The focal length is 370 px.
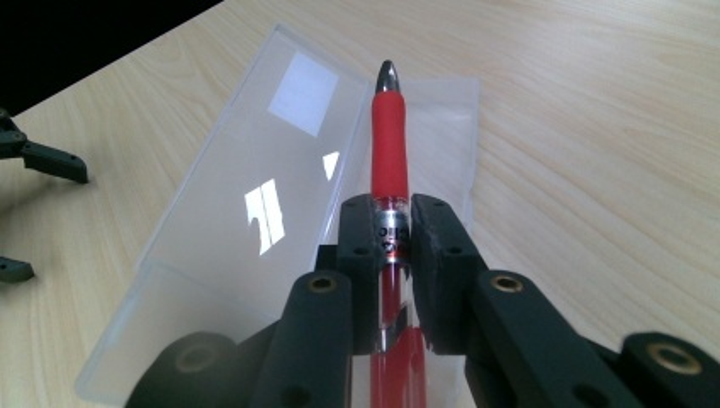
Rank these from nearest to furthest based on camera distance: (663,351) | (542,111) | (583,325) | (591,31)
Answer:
(663,351) < (583,325) < (542,111) < (591,31)

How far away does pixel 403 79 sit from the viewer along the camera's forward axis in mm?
279

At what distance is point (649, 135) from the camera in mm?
207

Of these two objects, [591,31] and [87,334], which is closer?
[87,334]

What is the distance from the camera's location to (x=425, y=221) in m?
0.09

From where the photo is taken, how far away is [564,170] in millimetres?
205

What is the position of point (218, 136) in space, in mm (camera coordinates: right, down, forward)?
(-70, -33, 184)

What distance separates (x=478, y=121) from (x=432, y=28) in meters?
0.12

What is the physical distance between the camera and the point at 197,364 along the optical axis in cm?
5.5

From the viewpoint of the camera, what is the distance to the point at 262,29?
36.8 centimetres

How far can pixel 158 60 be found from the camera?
37.6 cm

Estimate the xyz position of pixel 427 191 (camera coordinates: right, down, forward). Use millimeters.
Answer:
(40, -7, 216)

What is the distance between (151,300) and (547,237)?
6.93 inches

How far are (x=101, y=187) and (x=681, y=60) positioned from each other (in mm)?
414

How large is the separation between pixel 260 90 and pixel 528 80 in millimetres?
178

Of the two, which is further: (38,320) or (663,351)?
(38,320)

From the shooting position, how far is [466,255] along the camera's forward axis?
7.4 centimetres
